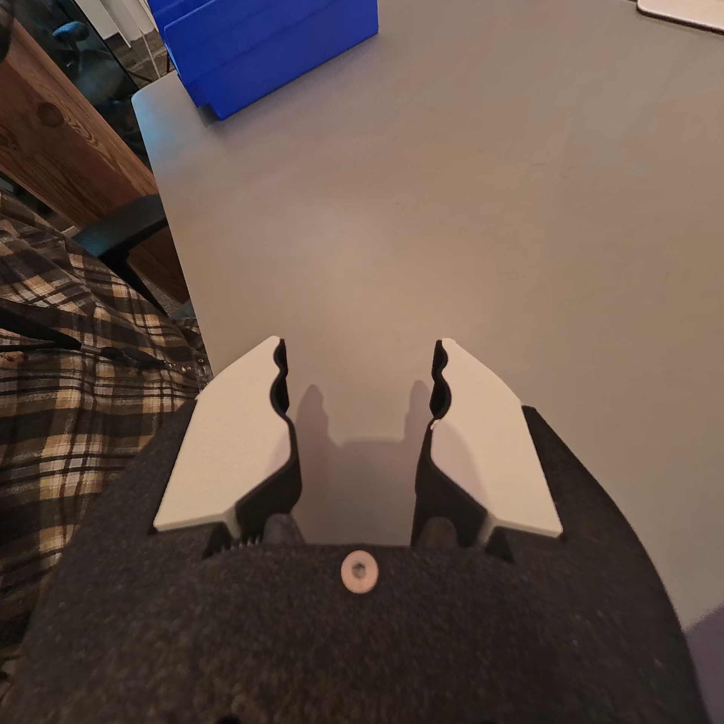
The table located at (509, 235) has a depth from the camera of 249 mm.
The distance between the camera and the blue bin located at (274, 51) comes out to 403 mm.
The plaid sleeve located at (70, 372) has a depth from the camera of 250 mm.
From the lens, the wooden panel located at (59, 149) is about 580 mm away.
